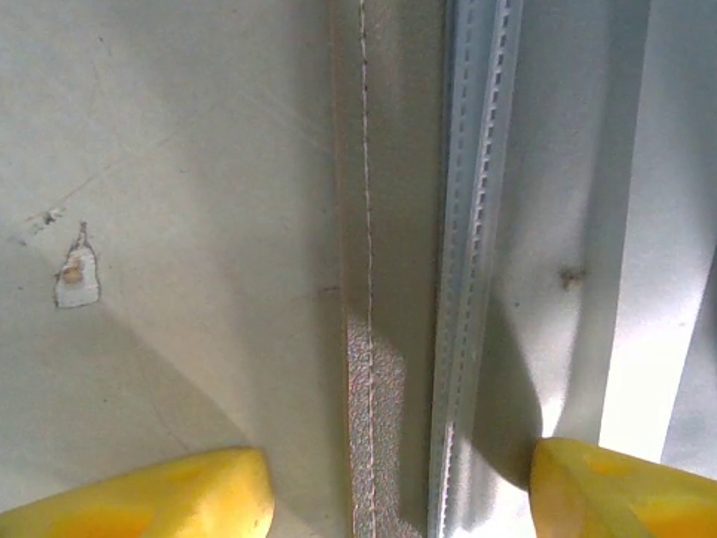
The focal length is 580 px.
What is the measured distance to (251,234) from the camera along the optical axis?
79mm

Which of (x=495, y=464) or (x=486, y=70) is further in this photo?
(x=495, y=464)

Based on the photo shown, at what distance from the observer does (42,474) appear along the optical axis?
8.6 centimetres

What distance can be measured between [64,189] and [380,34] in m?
0.043

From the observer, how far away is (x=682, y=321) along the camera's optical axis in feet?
0.289

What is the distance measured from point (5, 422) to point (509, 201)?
74 millimetres

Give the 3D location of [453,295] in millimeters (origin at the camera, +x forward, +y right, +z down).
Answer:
(79, 13, 3)

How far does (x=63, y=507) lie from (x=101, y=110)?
1.87 inches

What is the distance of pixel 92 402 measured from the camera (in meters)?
0.083

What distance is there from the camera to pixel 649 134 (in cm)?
7.4

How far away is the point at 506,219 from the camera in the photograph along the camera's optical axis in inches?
2.95

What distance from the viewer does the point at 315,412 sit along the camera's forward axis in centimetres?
9.0

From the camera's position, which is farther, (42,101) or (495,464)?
(495,464)

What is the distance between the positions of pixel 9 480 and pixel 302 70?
0.231 feet

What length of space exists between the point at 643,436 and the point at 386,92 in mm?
71

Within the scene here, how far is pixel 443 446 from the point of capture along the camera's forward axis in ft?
0.291

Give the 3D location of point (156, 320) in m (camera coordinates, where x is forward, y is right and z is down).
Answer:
(0.081, -0.027, 0.007)

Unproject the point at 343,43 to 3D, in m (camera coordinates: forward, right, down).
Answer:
(0.071, -0.002, -0.028)

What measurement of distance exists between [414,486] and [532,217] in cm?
4.7

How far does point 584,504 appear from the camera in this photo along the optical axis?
2.78 inches
